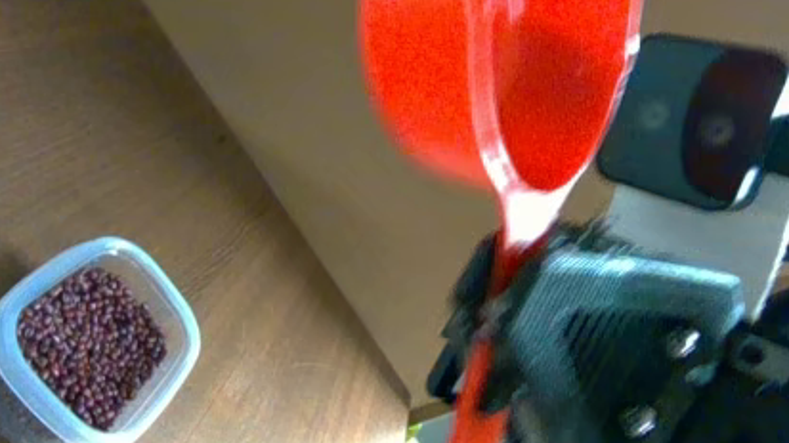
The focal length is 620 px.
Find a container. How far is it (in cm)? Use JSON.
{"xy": [16, 401], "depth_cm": 36.1}
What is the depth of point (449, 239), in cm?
86.6
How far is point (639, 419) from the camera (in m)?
0.15
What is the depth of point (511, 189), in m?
0.11
